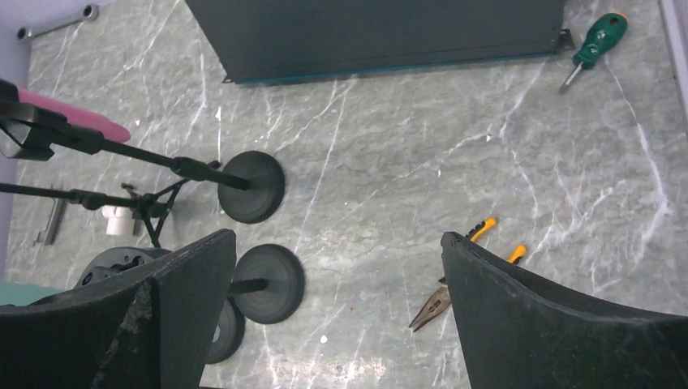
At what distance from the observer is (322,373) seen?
458 millimetres

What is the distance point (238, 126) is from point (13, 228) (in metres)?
0.543

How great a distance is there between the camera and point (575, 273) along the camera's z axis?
386mm

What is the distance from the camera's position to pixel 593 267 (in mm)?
381

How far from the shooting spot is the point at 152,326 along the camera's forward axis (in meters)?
0.088

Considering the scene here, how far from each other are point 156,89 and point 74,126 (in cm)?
39.8

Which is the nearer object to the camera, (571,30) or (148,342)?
(148,342)

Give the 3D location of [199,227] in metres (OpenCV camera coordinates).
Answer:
(-0.239, 0.054, 0.554)

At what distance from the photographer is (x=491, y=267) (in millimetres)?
99

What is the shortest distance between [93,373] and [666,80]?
0.535 meters

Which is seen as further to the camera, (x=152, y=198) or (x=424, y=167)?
(x=152, y=198)

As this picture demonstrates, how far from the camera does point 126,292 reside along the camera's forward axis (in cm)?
7.9

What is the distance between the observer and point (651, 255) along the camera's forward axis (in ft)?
1.204

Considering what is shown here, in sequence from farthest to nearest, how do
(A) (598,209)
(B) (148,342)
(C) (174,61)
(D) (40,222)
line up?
(D) (40,222)
(C) (174,61)
(A) (598,209)
(B) (148,342)

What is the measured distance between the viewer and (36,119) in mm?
238

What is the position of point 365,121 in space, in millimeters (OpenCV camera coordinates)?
(21, -99, 491)

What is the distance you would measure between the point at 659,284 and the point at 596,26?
288 millimetres

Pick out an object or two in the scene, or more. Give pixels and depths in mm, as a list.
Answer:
- green screwdriver (596, 41): 390 mm
